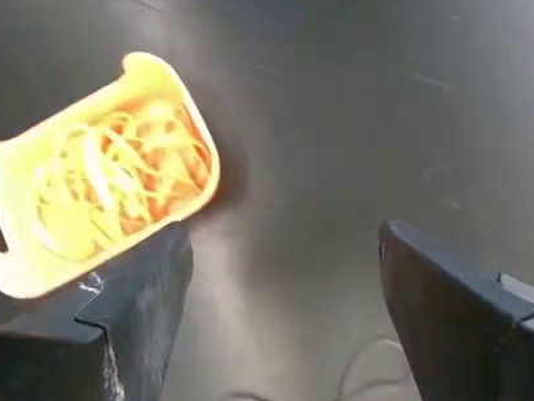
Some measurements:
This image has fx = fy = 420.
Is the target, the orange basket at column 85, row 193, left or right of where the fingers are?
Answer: left
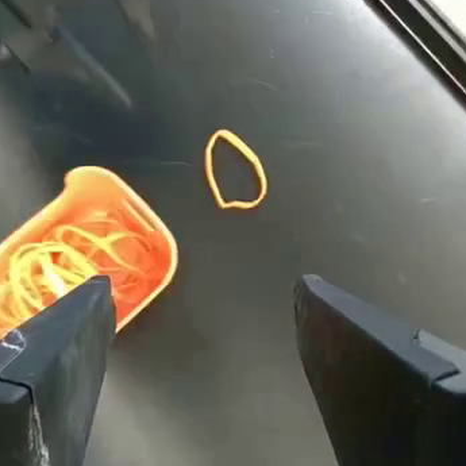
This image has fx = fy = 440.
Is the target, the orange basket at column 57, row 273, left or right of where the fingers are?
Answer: left
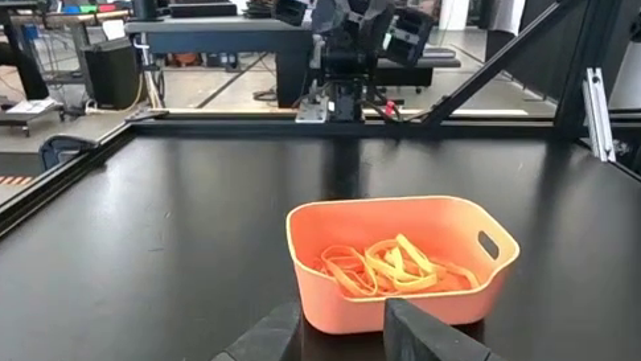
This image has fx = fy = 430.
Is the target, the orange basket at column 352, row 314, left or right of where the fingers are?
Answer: right
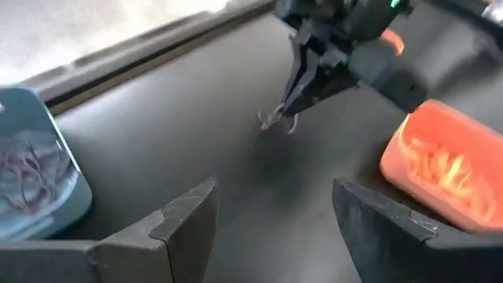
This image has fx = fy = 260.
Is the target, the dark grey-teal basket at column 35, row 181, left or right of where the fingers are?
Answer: left
